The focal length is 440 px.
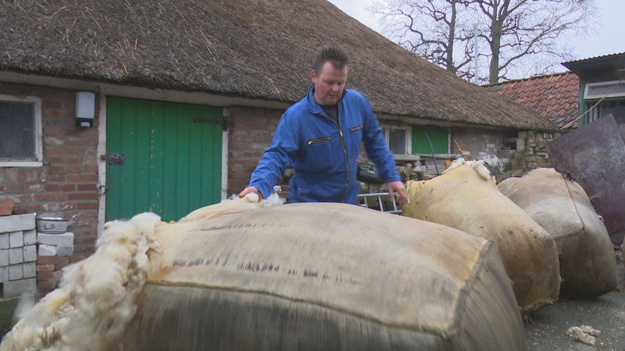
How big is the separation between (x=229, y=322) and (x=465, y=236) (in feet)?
2.45

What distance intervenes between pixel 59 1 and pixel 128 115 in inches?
55.3

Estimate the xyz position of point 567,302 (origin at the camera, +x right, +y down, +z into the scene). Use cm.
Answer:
(221, 110, 379)

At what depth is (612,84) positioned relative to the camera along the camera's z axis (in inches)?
410

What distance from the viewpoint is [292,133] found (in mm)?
2569

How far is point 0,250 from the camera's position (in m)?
3.87

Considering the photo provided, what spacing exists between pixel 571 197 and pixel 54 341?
4.23 metres

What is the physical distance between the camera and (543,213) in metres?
3.78

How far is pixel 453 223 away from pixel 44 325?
2545 millimetres

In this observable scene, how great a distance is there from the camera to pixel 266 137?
588 centimetres

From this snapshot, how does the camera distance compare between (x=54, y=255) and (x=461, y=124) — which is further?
(x=461, y=124)

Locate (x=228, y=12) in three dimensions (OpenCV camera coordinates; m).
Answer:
(-1.39, -2.68, 7.25)

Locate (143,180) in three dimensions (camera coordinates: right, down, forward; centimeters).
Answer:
(-196, 6, 509)

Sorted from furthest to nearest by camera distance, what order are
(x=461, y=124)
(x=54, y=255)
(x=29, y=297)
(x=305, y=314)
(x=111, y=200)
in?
(x=461, y=124)
(x=111, y=200)
(x=54, y=255)
(x=29, y=297)
(x=305, y=314)

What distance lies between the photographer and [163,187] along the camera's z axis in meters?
5.25

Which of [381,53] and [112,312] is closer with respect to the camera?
[112,312]

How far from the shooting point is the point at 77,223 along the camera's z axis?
14.9ft

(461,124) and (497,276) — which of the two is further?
(461,124)

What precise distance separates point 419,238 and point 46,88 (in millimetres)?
4431

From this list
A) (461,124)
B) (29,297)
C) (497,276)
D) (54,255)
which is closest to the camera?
(497,276)

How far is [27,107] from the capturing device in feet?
14.3

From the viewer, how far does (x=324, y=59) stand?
249cm

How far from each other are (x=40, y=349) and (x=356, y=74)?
7.02 m
